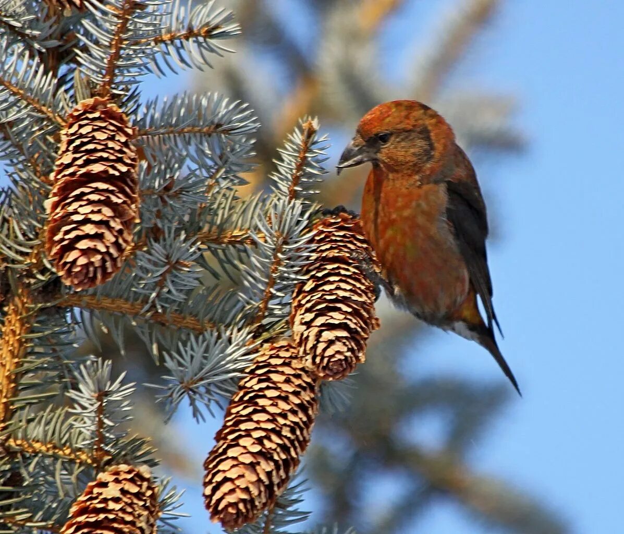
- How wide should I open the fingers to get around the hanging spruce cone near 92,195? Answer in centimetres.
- Approx. 3.7 centimetres
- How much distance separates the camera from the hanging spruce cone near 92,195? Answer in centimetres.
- Approx. 52.2 centimetres
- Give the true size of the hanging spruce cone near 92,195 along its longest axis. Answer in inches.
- Approx. 3.3 inches
